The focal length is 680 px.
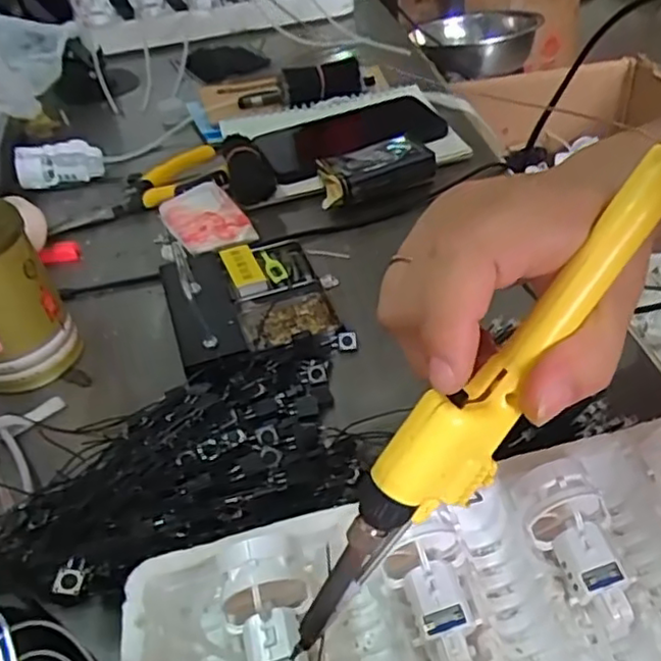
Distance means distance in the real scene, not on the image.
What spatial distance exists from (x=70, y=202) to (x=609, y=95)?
0.742 m

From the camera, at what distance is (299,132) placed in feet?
2.119

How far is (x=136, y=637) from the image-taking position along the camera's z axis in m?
0.271

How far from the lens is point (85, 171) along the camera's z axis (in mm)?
634

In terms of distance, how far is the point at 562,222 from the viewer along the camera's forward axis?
0.209 m

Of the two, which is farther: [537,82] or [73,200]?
[537,82]

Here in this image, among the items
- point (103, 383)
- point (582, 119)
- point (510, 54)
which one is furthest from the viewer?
point (510, 54)

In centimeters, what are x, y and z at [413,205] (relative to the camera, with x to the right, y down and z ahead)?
(6.9, -10.3, 55.6)

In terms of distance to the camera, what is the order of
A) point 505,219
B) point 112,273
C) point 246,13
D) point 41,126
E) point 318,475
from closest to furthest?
1. point 505,219
2. point 318,475
3. point 112,273
4. point 41,126
5. point 246,13

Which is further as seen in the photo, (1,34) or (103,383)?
(1,34)

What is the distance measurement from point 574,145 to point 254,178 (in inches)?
25.87

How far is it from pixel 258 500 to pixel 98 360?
0.177 metres

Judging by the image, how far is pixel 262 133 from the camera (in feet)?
2.098

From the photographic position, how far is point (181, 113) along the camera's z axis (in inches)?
28.22

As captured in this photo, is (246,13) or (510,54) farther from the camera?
(510,54)

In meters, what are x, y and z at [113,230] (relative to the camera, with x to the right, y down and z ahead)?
(-0.175, -0.081, 0.580)

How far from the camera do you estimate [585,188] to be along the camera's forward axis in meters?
0.222

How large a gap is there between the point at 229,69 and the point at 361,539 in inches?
28.54

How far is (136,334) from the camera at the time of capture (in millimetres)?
483

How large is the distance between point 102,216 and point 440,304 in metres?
0.455

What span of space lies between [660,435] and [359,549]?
0.514ft

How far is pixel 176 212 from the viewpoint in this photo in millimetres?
546

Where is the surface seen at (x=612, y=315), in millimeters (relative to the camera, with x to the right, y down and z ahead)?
(94, -5, 216)
